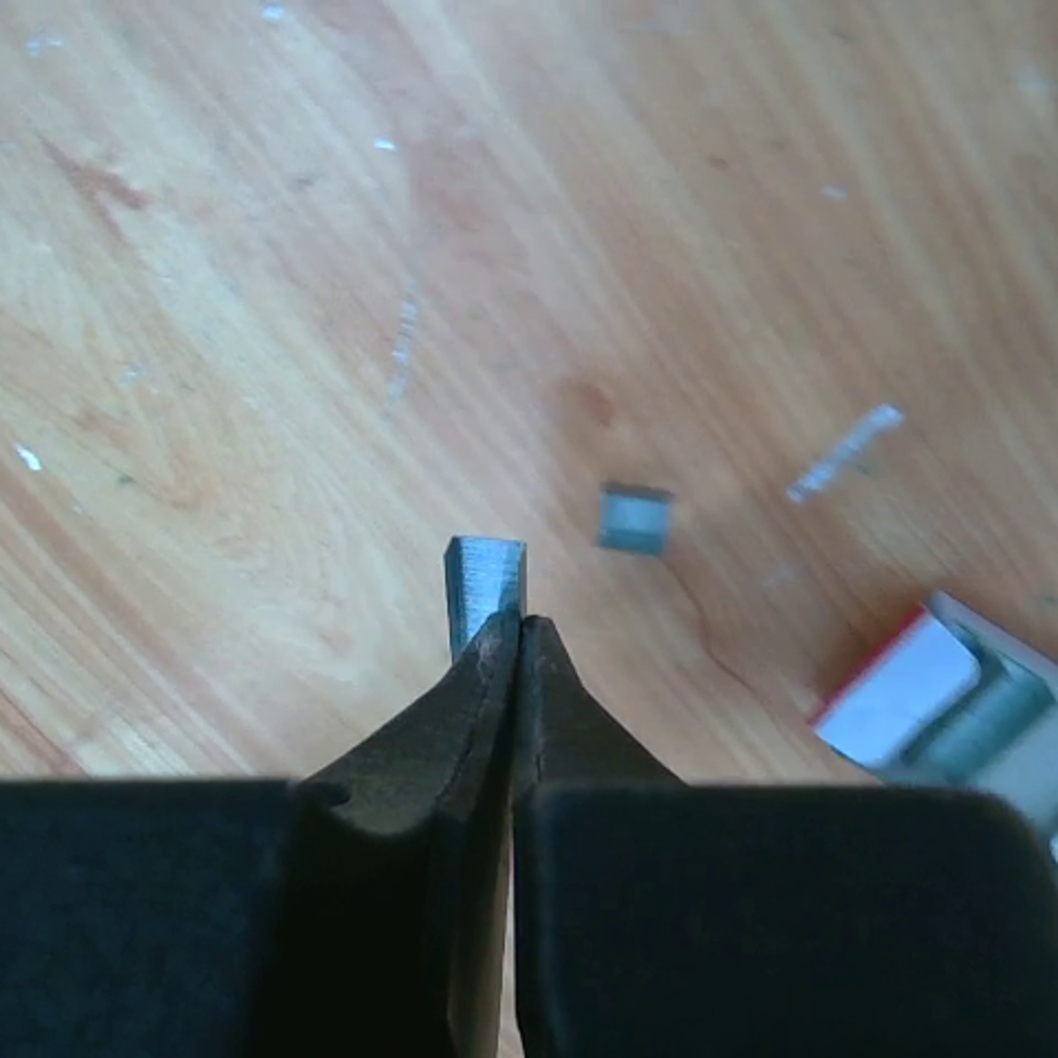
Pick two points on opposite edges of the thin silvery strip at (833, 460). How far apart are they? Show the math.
Physical size ≈ 2.6 cm
Endpoints: (790, 497), (898, 406)
Size in pixels = sqrt((898 - 790)^2 + (497 - 406)^2) = 141 px
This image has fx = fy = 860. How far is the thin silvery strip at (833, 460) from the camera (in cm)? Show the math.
Distance = focal length * physical size / size in pixels = 860 * 2.6 / 141 = 15.9 cm
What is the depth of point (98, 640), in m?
0.227
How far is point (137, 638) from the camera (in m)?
0.224
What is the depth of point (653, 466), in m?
0.175
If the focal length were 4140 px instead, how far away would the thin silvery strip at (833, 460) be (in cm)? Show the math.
Distance = focal length * physical size / size in pixels = 4140 * 2.6 / 141 = 76.3 cm
